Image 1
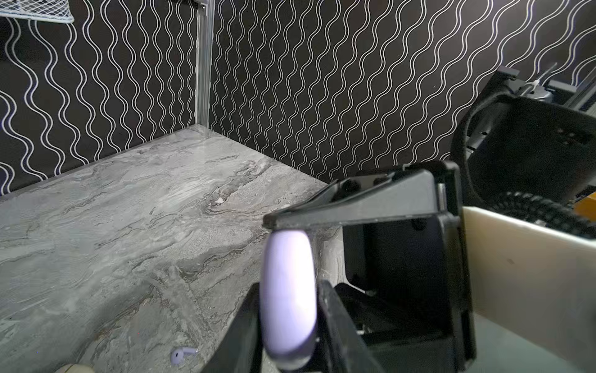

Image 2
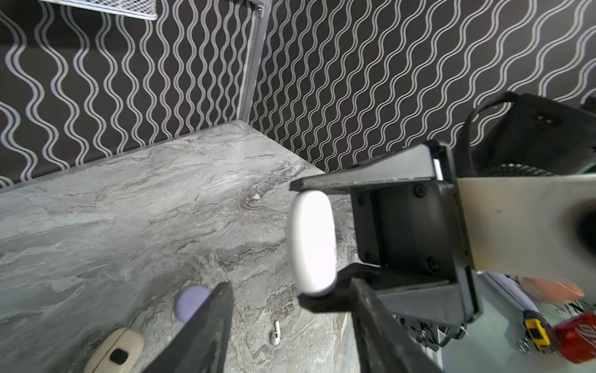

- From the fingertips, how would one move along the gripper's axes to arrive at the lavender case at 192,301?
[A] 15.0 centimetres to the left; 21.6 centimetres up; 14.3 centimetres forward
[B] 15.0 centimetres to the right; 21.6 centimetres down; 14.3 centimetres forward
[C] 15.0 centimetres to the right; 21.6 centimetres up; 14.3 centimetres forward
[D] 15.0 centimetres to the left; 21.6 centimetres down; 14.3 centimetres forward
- D
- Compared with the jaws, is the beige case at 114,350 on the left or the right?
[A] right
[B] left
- B
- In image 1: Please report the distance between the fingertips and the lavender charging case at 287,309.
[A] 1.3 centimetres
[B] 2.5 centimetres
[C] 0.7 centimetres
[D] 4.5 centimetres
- B
